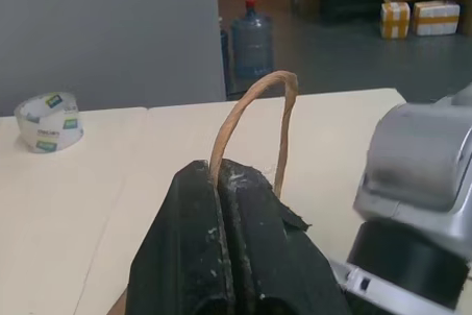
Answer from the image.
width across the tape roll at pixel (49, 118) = 3.3 in
